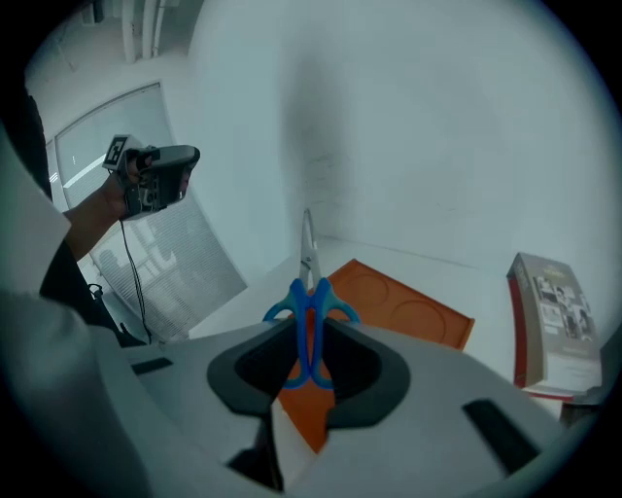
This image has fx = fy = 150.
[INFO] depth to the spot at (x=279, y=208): 73.9 cm.
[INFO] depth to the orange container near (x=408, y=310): 18.7 cm.
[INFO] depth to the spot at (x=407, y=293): 21.0 cm.
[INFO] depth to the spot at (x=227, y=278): 144.9 cm.
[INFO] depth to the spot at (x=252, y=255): 131.3 cm.
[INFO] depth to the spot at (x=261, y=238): 107.6 cm.
